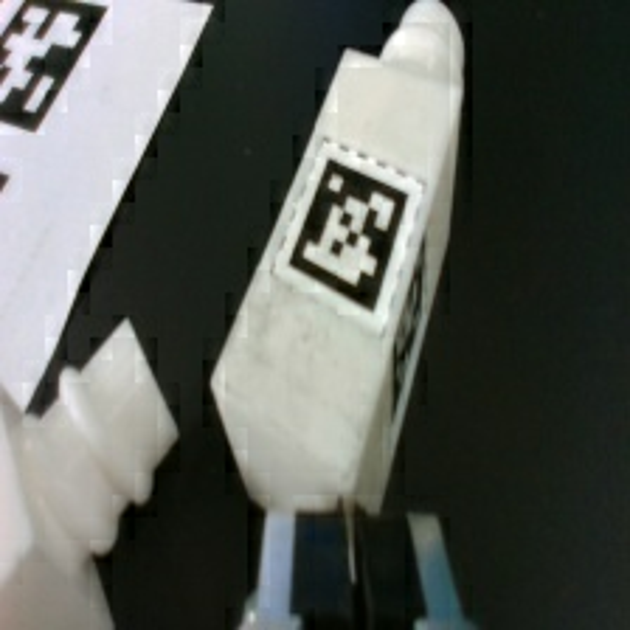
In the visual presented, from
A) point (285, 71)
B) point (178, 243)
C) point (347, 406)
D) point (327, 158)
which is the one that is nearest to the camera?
point (347, 406)

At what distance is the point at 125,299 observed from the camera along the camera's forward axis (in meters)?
0.137

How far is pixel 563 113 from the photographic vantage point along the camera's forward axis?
0.142 m

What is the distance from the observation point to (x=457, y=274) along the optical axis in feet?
0.412

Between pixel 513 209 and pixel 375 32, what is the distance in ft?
0.220

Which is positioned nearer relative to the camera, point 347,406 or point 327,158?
point 347,406

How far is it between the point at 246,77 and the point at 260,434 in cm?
10.7

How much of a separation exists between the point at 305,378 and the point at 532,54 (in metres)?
0.117

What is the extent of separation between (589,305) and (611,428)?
0.021m

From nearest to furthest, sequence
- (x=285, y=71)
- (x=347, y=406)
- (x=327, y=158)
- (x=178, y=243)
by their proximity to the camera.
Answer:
1. (x=347, y=406)
2. (x=327, y=158)
3. (x=178, y=243)
4. (x=285, y=71)

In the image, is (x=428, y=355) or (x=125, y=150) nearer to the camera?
(x=428, y=355)

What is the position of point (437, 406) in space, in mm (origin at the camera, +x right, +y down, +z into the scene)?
(30, 14, 112)

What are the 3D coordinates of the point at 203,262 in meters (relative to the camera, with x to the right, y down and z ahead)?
(-0.036, -0.008, 0.138)

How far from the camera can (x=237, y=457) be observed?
94 mm

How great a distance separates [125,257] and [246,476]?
73 millimetres

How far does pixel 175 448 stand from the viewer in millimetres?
117

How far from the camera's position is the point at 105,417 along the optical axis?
0.097 m

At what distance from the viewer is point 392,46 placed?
4.86 inches

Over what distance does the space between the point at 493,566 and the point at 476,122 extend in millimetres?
82

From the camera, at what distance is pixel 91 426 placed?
9.5cm

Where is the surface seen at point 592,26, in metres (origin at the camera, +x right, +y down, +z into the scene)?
(0.095, -0.055, 0.155)

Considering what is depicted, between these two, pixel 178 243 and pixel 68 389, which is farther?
pixel 178 243

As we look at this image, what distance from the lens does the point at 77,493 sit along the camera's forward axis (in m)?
0.094
